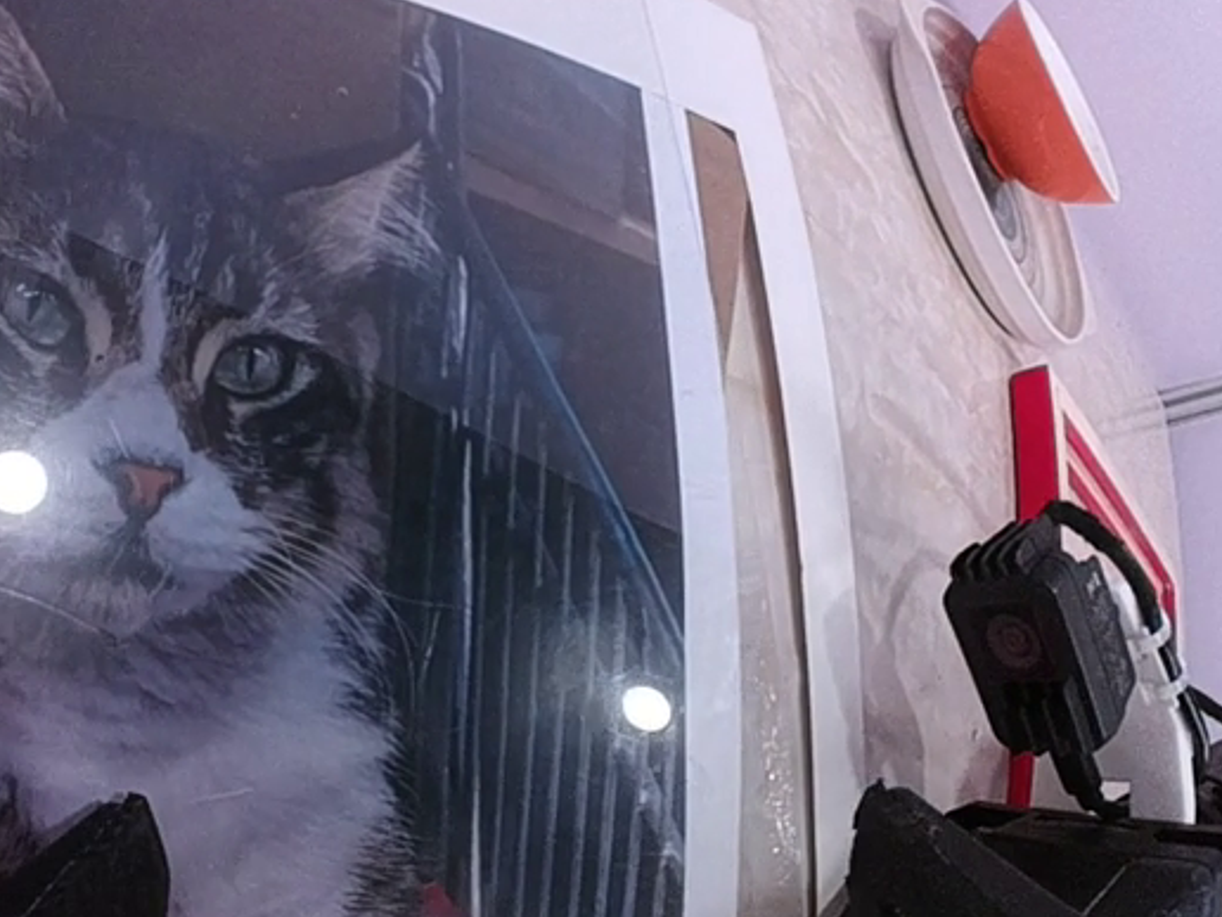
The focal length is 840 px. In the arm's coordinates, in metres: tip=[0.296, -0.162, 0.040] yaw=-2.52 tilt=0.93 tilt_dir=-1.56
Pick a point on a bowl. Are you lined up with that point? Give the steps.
Bowl: pixel (1036, 124)
Going straight down, the gripper lands at: (382, 818)
Offset right in the picture ≈ 0.309 m
Offset up in the picture ≈ 0.245 m
Picture right, in the arm's axes = (cos(yaw), sin(yaw)) = (cos(-2.52), sin(-2.52)) = (-0.813, -0.582)
Picture up, in the arm's axes = (-sin(yaw), cos(yaw)) = (0.582, -0.813)
Move = offset right × picture right + offset up × picture up = 0.309 × (-0.813, -0.582) + 0.245 × (0.582, -0.813) = (-0.109, -0.379) m
Target = tip + move = (0.296, -0.162) + (-0.109, -0.379) = (0.187, -0.541) m
Distance to move = √((-0.109)² + (-0.379)²) = 0.394 m
Lined up (within 0.02 m)? 0.394 ≥ 0.02, so no
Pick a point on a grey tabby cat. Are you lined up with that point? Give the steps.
Grey tabby cat: pixel (93, 297)
Going straight down, the gripper lands at: (382, 818)
Offset right in the picture ≈ -0.047 m
Offset up in the picture ≈ 0.075 m
Picture right, in the arm's axes = (cos(yaw), sin(yaw)) = (cos(-2.52), sin(-2.52)) = (-0.813, -0.582)
Picture up, in the arm's axes = (-sin(yaw), cos(yaw)) = (0.582, -0.813)
Move = offset right × picture right + offset up × picture up = -0.047 × (-0.813, -0.582) + 0.075 × (0.582, -0.813) = (0.082, -0.034) m
Target = tip + move = (0.296, -0.162) + (0.082, -0.034) = (0.378, -0.196) m
Distance to move = √(0.082² + (-0.034)²) = 0.089 m
Lined up (within 0.02 m)? 0.089 ≥ 0.02, so no
